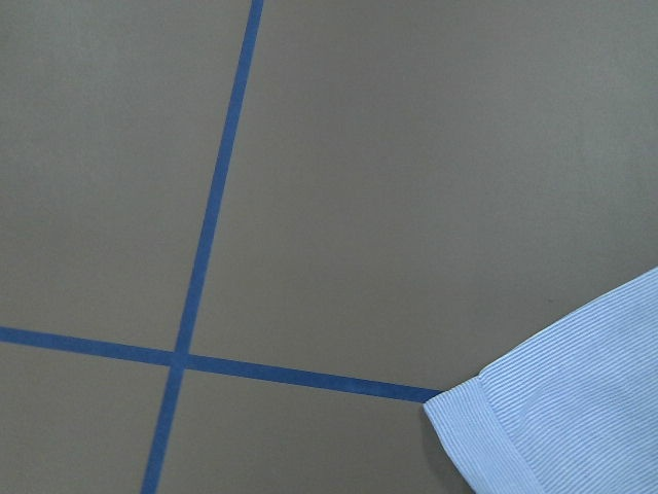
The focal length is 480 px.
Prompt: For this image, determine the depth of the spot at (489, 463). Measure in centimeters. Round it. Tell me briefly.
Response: 32 cm, roughly.

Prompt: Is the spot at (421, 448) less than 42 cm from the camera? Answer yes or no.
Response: yes

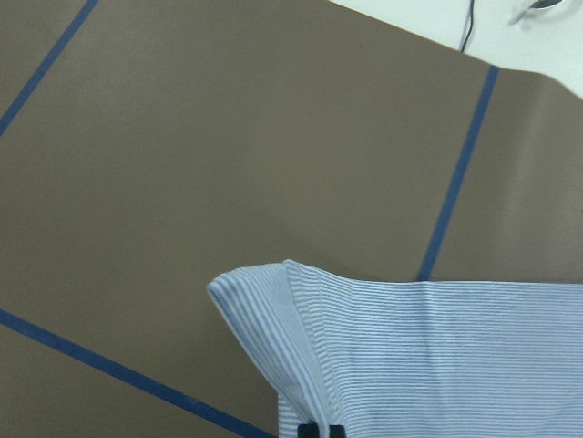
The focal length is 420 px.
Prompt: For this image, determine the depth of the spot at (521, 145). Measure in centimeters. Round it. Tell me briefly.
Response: 40 cm, roughly.

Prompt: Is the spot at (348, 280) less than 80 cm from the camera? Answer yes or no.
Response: yes

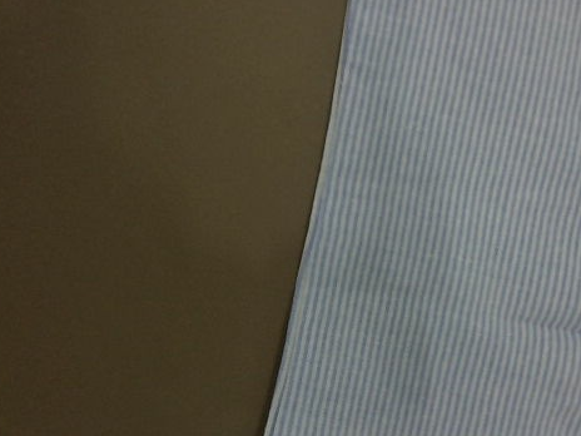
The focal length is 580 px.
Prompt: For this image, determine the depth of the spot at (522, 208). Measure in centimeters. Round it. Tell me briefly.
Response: 18 cm, roughly.

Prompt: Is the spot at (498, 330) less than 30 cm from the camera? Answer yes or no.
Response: yes

